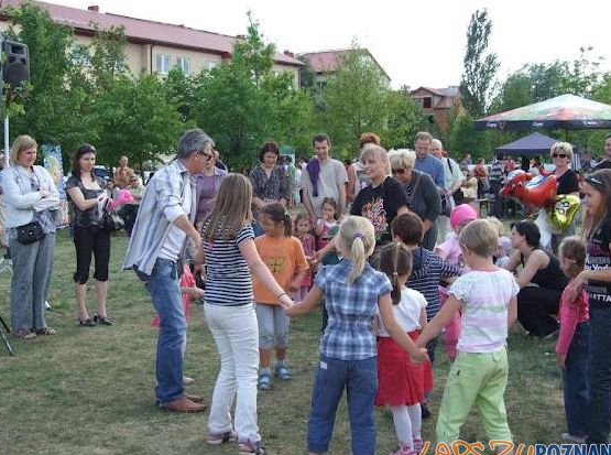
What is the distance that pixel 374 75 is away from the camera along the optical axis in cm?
4164

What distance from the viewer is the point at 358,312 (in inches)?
145

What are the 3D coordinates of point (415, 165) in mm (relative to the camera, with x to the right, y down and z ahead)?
(1353, -758, 8759)

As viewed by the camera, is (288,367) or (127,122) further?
(127,122)

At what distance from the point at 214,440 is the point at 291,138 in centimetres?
3009

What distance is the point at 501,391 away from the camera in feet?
12.6

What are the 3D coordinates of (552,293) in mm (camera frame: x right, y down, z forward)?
(2404, 644, 6984)

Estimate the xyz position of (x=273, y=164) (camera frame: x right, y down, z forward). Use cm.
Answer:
(-37, -73, 823)

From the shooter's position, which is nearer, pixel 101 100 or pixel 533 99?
pixel 101 100

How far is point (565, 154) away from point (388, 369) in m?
4.70

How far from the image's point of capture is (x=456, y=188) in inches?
386

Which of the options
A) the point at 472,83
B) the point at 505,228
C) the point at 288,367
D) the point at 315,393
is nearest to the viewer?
the point at 315,393

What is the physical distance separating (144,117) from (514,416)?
863 inches

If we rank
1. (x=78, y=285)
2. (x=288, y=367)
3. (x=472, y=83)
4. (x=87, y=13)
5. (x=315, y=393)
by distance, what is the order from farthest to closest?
(x=472, y=83) > (x=87, y=13) > (x=78, y=285) > (x=288, y=367) > (x=315, y=393)

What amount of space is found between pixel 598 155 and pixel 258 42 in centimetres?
1958

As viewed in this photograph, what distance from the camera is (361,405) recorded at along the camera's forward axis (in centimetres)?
375

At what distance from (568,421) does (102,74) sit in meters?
35.9

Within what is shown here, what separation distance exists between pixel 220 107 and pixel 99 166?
5.01 metres

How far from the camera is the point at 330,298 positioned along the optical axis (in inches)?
147

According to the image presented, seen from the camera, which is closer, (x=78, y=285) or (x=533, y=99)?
(x=78, y=285)

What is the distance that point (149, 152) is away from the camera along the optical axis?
83.1ft

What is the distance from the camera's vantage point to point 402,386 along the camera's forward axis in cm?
417

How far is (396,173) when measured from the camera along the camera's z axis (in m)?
6.57
